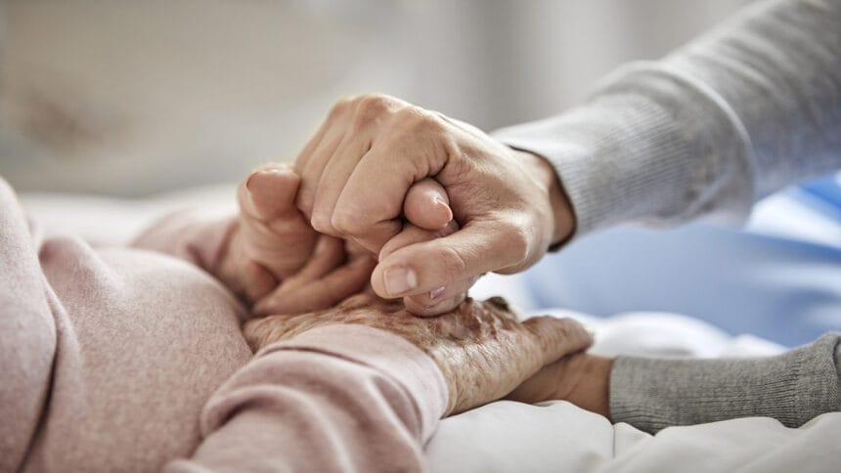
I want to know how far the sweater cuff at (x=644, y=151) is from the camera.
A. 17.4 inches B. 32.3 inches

A

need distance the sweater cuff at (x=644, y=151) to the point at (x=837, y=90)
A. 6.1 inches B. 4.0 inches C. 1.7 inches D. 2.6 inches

B

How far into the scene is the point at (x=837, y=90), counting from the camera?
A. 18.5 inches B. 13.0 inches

A

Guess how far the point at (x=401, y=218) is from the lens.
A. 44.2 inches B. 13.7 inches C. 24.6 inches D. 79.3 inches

B

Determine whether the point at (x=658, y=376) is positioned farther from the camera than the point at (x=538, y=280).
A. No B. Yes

A

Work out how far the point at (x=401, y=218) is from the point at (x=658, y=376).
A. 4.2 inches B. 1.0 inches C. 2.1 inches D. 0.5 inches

A

